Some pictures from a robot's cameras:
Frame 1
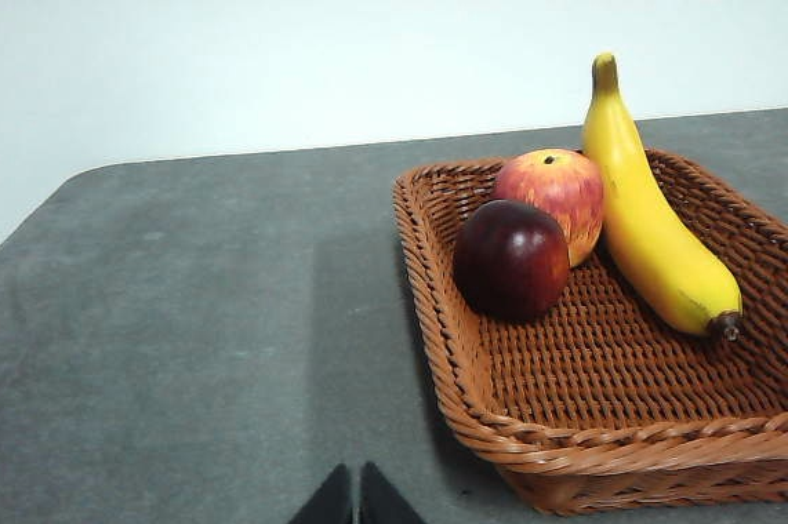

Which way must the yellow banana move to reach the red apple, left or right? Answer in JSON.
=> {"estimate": "left"}
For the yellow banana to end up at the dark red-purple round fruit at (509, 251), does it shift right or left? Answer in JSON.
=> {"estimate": "left"}
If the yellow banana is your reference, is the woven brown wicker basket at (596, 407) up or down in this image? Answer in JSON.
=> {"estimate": "down"}
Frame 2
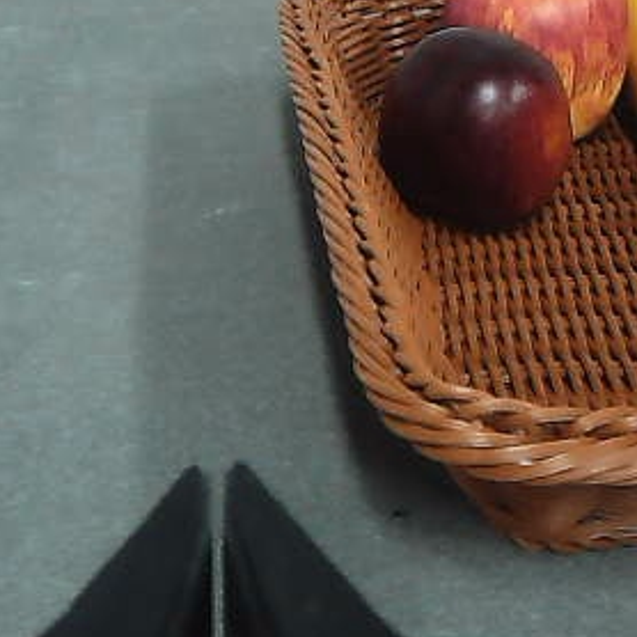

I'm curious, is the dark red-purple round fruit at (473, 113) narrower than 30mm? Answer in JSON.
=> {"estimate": false}
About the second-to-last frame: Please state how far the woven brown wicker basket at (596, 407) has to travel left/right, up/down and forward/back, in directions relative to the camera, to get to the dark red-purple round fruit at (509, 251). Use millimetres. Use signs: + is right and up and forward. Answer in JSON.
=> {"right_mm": -33, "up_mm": 78, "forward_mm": 33}
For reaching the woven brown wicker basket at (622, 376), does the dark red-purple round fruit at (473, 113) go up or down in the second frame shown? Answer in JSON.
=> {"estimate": "down"}
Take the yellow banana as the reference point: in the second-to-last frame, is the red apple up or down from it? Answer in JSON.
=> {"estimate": "up"}
